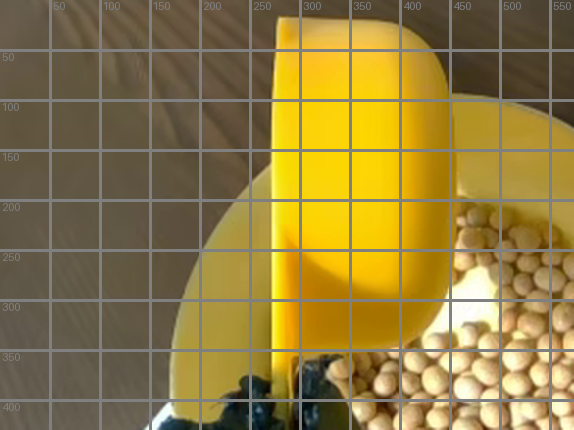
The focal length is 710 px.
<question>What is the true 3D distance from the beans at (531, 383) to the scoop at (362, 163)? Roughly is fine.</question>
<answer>10 cm</answer>
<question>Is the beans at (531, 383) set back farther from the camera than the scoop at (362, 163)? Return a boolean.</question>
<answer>True</answer>
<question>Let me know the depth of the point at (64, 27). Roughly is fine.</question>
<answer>47 cm</answer>
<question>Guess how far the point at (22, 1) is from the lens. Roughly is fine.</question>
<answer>52 cm</answer>
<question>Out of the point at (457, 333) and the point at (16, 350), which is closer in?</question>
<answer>The point at (457, 333)</answer>
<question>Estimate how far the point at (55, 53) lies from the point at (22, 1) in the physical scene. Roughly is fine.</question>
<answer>9 cm</answer>
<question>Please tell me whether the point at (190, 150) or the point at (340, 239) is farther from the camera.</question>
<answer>The point at (190, 150)</answer>
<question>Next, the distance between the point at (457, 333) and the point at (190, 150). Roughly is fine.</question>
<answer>19 cm</answer>
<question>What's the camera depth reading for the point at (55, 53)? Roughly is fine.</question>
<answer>46 cm</answer>
